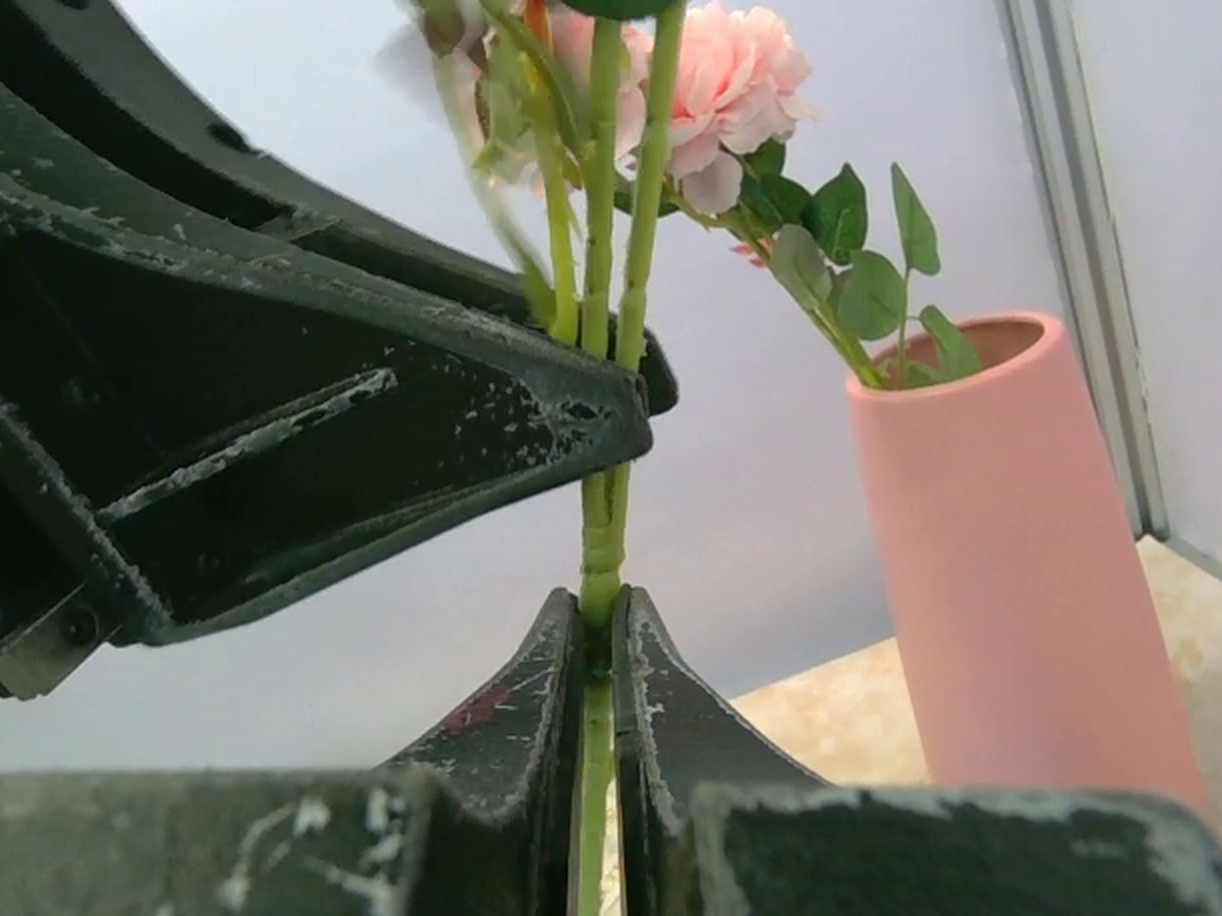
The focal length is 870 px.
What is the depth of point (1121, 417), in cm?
64.5
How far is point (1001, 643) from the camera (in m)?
0.36
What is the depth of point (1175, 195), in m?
0.52
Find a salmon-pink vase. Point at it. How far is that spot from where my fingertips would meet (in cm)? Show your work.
Where the fingertips would meet: pixel (605, 605), depth ≈ 14.9 cm
Salmon-pink vase: pixel (1025, 619), depth ≈ 34.9 cm
Forward = object depth - fingertip depth = 34.9 - 14.9 = 20.0 cm
Right of the fingertips ≈ 16.5 cm
Down from the fingertips ≈ 3.3 cm
Distance = √(forward² + right² + down²) = √(20.0² + 16.5² + 3.3²) = 26.1 cm
